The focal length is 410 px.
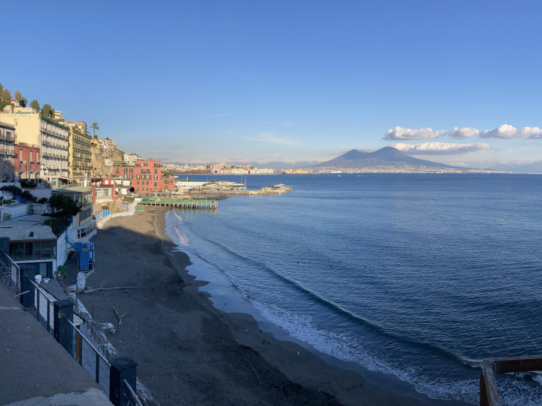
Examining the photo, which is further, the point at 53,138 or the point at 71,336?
the point at 53,138

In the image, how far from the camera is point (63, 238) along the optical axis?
28.1 m

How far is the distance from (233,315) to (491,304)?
657 inches

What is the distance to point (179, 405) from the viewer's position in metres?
14.7

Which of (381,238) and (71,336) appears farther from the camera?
(381,238)

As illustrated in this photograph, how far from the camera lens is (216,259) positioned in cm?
4209

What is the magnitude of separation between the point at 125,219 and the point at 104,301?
4125 centimetres

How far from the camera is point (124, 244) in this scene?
43.2m

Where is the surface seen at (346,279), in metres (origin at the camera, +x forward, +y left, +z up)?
(33.80, -6.26, -6.30)

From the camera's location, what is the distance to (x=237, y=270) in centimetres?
3721

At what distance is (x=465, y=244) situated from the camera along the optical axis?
1864 inches

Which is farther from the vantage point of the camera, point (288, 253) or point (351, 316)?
point (288, 253)

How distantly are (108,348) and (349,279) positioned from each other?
21.1 metres

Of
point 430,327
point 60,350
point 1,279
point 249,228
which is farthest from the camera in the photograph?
point 249,228

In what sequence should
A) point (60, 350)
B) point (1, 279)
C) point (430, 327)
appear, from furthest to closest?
point (430, 327)
point (1, 279)
point (60, 350)

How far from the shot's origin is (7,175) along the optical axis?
152 ft

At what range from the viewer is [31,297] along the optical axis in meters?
9.45

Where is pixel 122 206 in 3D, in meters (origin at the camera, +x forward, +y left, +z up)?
(71.22, 25.05, -0.63)

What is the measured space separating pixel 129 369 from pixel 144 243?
137 ft

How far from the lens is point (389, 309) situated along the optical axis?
1041 inches

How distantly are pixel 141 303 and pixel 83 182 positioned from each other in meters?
46.1

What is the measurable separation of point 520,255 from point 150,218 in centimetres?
5506

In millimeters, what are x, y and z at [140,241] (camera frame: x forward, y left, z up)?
(46465, 14450, -4335)
